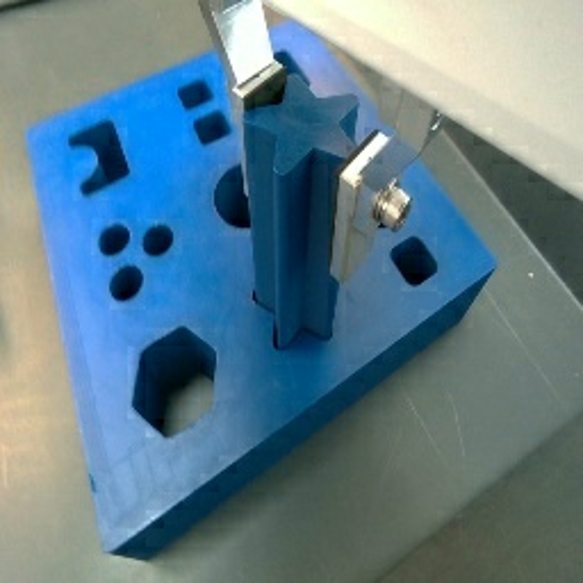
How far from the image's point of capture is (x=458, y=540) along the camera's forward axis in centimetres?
19.2

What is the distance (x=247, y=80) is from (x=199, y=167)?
128 millimetres

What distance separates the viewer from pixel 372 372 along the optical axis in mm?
200

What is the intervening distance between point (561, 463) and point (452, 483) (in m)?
0.06

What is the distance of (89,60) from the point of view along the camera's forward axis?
0.37 m

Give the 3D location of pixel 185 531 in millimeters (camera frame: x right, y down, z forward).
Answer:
(-55, 99, 194)

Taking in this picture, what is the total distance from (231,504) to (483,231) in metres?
0.24

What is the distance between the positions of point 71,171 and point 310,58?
0.19 metres

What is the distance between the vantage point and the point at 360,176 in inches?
3.88

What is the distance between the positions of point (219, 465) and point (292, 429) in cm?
4.0

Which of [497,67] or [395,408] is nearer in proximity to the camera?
[497,67]

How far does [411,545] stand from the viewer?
196 mm

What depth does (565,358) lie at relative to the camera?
0.24 metres

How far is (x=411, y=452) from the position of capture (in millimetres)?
215

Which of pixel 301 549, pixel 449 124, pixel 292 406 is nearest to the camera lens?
pixel 292 406

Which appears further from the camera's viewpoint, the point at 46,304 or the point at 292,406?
the point at 46,304

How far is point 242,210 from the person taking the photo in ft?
0.86

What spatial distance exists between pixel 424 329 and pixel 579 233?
141mm

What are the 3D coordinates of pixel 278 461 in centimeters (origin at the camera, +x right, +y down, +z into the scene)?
(-0.4, 7.6, 21.3)

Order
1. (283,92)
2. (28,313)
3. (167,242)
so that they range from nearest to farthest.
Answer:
(283,92) → (167,242) → (28,313)

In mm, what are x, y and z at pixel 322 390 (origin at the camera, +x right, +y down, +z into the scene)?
(19, 37, 177)

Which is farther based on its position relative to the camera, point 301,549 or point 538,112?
point 301,549

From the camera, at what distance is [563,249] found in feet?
0.85
